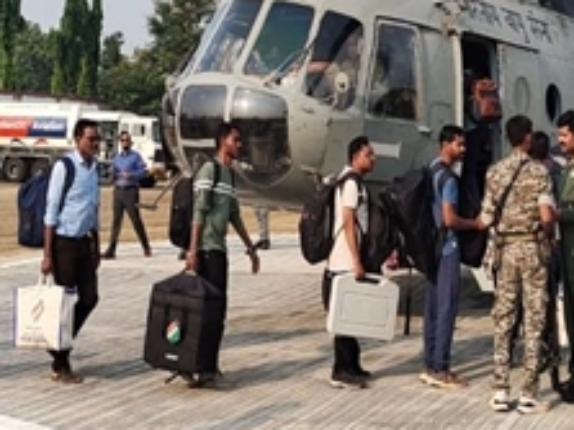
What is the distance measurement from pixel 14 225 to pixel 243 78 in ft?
44.7

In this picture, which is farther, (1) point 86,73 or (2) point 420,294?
(1) point 86,73

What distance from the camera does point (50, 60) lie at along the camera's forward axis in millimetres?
67284

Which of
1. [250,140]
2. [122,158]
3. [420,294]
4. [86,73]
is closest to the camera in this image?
[250,140]

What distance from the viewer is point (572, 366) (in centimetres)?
672

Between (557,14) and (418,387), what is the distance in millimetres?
4735

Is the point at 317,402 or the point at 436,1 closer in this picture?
the point at 317,402

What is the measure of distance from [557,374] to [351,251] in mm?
1539

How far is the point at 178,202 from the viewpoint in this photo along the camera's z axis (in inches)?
279

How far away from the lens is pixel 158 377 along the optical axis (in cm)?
719

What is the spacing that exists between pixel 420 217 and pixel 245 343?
2.15 m

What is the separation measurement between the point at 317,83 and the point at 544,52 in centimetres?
277

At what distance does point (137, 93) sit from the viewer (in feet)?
168

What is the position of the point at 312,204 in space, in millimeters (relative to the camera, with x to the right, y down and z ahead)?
(170, -72, 6880)

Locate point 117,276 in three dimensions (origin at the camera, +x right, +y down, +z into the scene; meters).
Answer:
(-1.91, 0.68, 12.18)

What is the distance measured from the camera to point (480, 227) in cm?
672

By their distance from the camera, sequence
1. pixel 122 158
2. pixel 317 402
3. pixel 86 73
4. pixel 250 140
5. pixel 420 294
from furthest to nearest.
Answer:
pixel 86 73
pixel 122 158
pixel 420 294
pixel 250 140
pixel 317 402

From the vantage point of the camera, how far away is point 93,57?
186 feet

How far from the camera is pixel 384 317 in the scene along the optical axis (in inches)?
263

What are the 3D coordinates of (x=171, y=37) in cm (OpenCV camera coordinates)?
(-532, -819, 4826)

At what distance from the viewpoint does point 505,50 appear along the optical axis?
9035mm

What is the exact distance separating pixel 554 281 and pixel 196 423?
2324 mm
